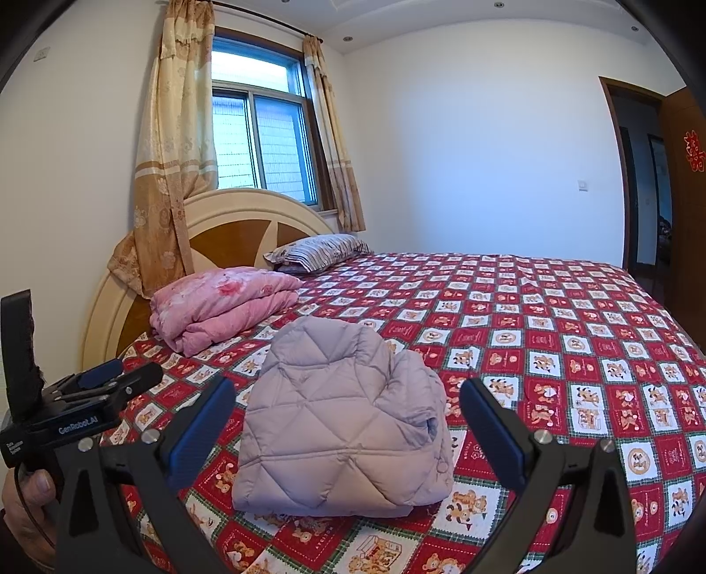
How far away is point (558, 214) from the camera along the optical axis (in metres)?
1.609

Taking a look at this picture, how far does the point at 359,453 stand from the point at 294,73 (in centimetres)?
264.0

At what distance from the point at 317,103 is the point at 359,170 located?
743 mm

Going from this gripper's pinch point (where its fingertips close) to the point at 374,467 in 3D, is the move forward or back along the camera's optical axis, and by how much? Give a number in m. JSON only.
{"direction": "forward", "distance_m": 0.113}

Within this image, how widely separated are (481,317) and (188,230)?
1274 mm

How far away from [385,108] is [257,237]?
1.740m

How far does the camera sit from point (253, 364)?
2.139ft

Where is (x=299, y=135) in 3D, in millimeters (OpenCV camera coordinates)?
(-371, -1347, 1887)

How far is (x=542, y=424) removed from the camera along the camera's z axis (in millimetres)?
314

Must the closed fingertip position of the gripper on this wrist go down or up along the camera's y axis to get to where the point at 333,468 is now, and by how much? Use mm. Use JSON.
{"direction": "down", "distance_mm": 139}

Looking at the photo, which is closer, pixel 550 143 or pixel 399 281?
pixel 399 281

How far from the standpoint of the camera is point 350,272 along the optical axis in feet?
4.632

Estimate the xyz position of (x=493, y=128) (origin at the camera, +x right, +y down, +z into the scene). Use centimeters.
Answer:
(122.0, -142.0, 163.4)

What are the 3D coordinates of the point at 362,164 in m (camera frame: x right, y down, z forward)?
(0.164, -1.274, 2.293)

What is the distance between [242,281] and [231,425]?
1.918ft

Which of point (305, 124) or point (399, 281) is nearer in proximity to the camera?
point (399, 281)

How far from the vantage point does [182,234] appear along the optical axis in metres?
1.062

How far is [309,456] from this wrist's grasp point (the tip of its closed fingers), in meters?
0.190

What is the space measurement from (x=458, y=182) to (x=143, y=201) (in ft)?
7.271

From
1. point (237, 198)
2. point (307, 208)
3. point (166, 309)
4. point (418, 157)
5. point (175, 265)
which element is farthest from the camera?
point (418, 157)

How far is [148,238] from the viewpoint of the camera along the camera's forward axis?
919 millimetres

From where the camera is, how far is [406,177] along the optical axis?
219.4 centimetres

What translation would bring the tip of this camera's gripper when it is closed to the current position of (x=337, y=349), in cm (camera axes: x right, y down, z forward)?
(-1.2, 3.7, 28.4)

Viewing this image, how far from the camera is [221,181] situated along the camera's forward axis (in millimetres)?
1387

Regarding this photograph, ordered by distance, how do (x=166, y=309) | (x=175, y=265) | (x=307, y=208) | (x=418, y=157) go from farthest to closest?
(x=418, y=157), (x=307, y=208), (x=175, y=265), (x=166, y=309)

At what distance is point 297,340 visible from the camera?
1.433ft

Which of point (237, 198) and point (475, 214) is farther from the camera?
point (475, 214)
